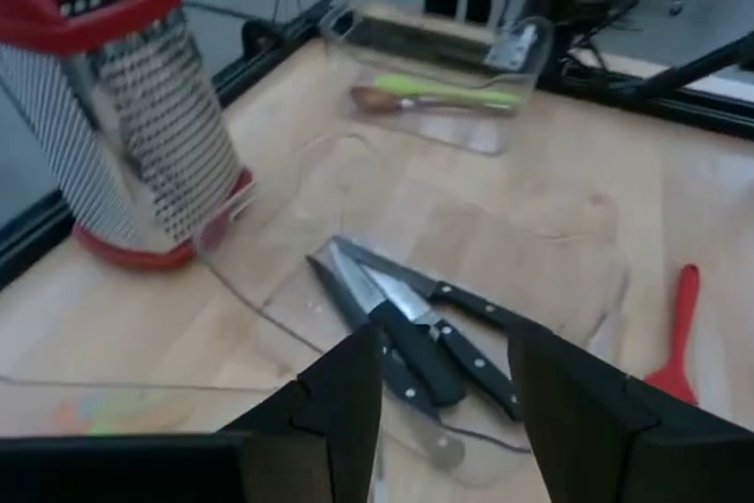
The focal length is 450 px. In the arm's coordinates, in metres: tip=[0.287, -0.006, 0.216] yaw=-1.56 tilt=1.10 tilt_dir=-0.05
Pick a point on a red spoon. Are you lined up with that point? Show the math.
Red spoon: pixel (670, 377)
Where the gripper would land if lowered vertically: below the picture
Offset right in the picture: about 0.212 m
Offset up in the picture: about 0.099 m
Picture right, in the arm's axes = (cos(yaw), sin(yaw)) = (cos(-1.56), sin(-1.56)) = (0.011, -1.000)
Picture up, in the arm's axes = (-sin(yaw), cos(yaw)) = (1.000, 0.011)
Move = offset right * picture right + offset up * picture up = 0.212 * (0.011, -1.000) + 0.099 * (1.000, 0.011) = (0.101, -0.211) m
New position = tip + move = (0.287, -0.006) + (0.101, -0.211) = (0.388, -0.217) m
Distance to move = sqrt(0.101^2 + (-0.211)^2) = 0.234 m
Lined up (within 0.02 m)? 0.234 >= 0.02, so no
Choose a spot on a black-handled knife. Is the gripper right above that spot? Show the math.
Black-handled knife: pixel (482, 370)
Where the gripper would land if lowered vertically: below the picture
Offset right in the picture: about 0.070 m
Offset up in the picture: about 0.097 m
Picture right, in the arm's axes = (cos(yaw), sin(yaw)) = (cos(-1.56), sin(-1.56)) = (0.011, -1.000)
Picture up, in the arm's axes = (-sin(yaw), cos(yaw)) = (1.000, 0.011)
Move = offset right * picture right + offset up * picture up = 0.070 * (0.011, -1.000) + 0.097 * (1.000, 0.011) = (0.098, -0.069) m
New position = tip + move = (0.287, -0.006) + (0.098, -0.069) = (0.385, -0.075) m
Distance to move = sqrt(0.098^2 + (-0.069)^2) = 0.120 m
Lined up (within 0.02 m)? 0.120 >= 0.02, so no
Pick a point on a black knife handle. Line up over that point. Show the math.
Black knife handle: pixel (416, 347)
Where the gripper would land if lowered vertically: below the picture
Offset right in the picture: about 0.024 m
Offset up in the picture: about 0.118 m
Picture right, in the arm's axes = (cos(yaw), sin(yaw)) = (cos(-1.56), sin(-1.56)) = (0.011, -1.000)
Picture up, in the arm's axes = (-sin(yaw), cos(yaw)) = (1.000, 0.011)
Move = offset right * picture right + offset up * picture up = 0.024 * (0.011, -1.000) + 0.118 * (1.000, 0.011) = (0.118, -0.023) m
New position = tip + move = (0.287, -0.006) + (0.118, -0.023) = (0.405, -0.029) m
Distance to move = sqrt(0.118^2 + (-0.023)^2) = 0.120 m
Lined up before moving (within 0.02 m)? 0.120 >= 0.02, so no
